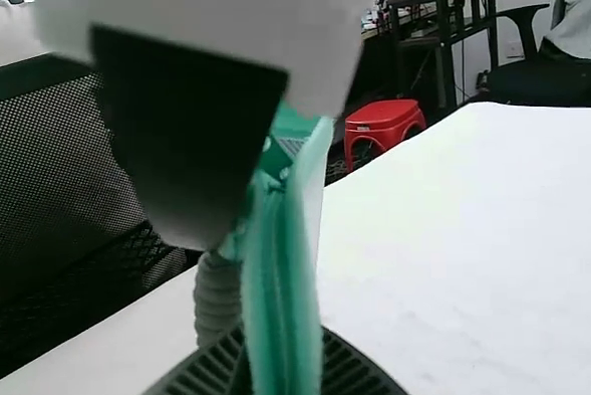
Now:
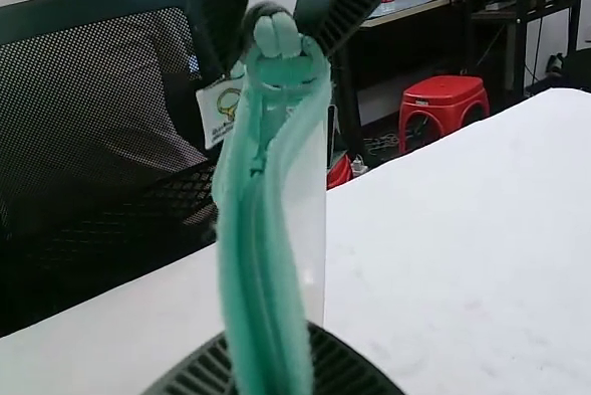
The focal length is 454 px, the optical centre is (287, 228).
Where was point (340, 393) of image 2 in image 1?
on the gripper
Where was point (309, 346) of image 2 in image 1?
on the gripper
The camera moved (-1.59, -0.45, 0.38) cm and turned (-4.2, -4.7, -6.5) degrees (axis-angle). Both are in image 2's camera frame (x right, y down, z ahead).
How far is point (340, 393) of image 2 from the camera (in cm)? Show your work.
Match in image 1: it moves with the camera, so can't triangulate
Depth by eye ≈ 9.7 cm
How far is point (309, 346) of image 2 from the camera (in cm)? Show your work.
Match in image 1: it moves with the camera, so can't triangulate
Depth by eye ≈ 11.0 cm
